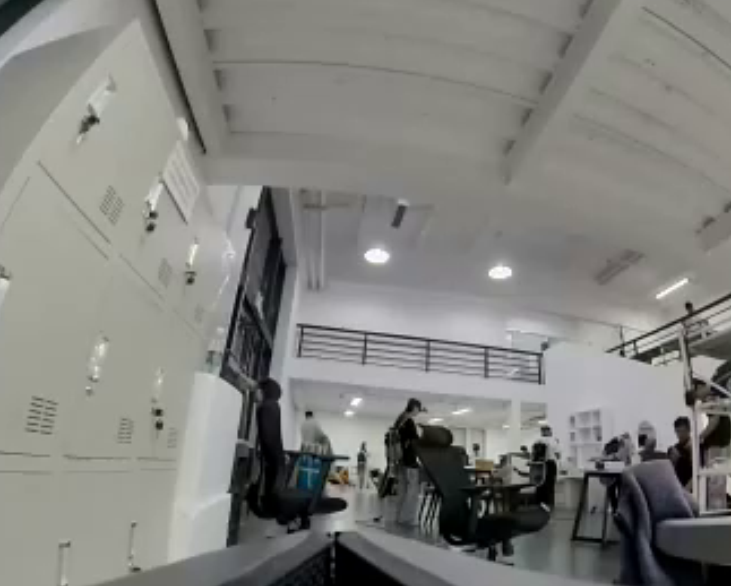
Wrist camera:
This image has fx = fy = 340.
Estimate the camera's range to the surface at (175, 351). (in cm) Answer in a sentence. The image puts the surface at (175, 351) at a depth of 101 cm.
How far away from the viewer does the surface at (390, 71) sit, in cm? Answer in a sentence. Measured from the camera, the surface at (390, 71) is 181 cm away.
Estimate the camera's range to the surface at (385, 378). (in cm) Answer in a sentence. In camera coordinates, the surface at (385, 378) has a depth of 562 cm.
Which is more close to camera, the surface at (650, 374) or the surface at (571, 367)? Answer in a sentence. Of the surface at (650, 374) and the surface at (571, 367), the lower depth value goes to the surface at (650, 374).
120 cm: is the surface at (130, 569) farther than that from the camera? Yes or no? No
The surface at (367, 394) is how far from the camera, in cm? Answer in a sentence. The distance from the camera to the surface at (367, 394) is 557 cm.
